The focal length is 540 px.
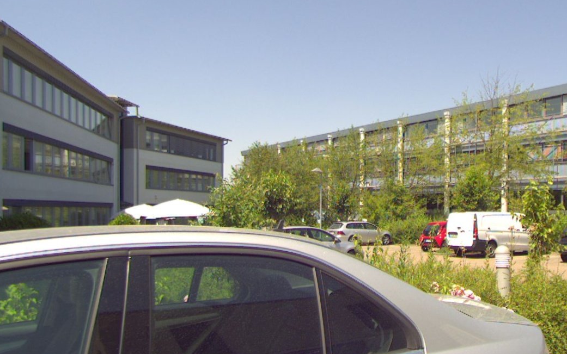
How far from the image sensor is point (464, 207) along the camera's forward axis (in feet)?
72.8

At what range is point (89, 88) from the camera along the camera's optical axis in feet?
119

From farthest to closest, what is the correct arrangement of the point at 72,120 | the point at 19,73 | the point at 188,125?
the point at 188,125 > the point at 72,120 > the point at 19,73

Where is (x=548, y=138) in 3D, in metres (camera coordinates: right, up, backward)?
(16.50, 2.29, -32.43)

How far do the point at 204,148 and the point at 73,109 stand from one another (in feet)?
76.5

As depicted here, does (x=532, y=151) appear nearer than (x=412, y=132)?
Yes

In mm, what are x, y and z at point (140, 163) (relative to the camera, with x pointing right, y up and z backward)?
(-12085, 1023, -46760)

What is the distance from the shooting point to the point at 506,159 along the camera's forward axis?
3651 centimetres

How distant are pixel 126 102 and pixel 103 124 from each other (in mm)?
5789

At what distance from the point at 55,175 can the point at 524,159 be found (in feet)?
93.2

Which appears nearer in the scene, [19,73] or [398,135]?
[19,73]

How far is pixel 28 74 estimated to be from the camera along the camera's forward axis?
90.9ft

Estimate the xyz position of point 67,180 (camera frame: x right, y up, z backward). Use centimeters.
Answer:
(-1254, -25, -3233)

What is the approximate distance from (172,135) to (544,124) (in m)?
32.3

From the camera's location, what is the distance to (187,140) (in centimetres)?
5393

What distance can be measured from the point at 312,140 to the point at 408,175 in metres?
15.8

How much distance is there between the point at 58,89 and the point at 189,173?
2340 cm

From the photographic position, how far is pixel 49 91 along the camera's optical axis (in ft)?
99.6

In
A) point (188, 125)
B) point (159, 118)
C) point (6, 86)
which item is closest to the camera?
point (6, 86)

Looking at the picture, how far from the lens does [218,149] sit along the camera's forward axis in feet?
195

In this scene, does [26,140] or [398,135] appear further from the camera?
[398,135]

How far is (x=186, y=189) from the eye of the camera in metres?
53.4

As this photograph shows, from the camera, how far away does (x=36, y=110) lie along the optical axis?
28.3m
